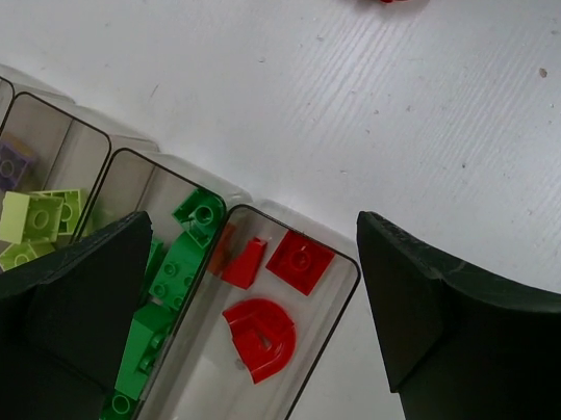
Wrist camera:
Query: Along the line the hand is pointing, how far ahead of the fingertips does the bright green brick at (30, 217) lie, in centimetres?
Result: 6.1cm
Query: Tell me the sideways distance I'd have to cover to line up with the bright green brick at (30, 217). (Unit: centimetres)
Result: 14.4cm left
